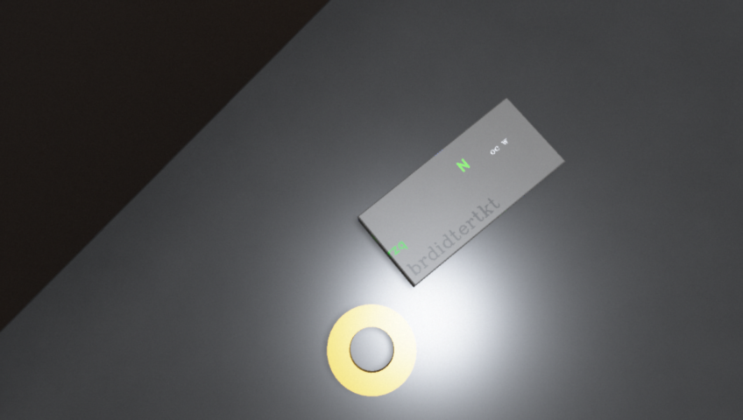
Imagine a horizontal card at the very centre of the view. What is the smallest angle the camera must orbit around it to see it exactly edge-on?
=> about 79 deg
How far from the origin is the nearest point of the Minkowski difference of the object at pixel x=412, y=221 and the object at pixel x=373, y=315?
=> about 23 millimetres
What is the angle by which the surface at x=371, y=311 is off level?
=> about 0 deg
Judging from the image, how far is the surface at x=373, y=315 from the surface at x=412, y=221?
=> about 74 millimetres
